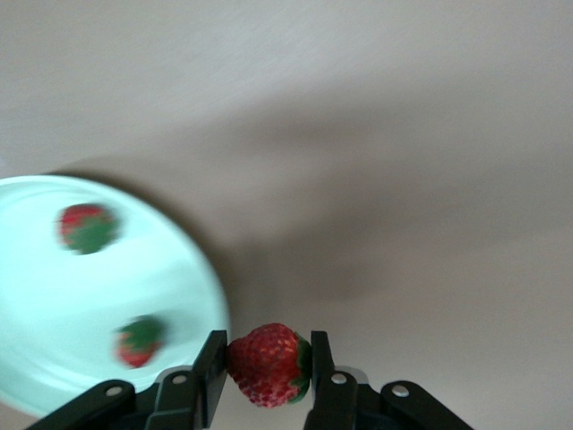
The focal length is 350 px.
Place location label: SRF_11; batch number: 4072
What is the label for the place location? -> The place location label is SRF_11.
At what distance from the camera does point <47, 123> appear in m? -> 0.213
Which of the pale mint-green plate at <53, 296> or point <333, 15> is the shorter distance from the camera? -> point <333, 15>
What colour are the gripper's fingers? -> Black
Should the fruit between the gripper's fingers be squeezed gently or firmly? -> Gently
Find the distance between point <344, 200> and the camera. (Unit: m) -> 0.228
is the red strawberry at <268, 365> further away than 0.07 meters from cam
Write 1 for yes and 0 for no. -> 1
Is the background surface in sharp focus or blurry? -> Blurry
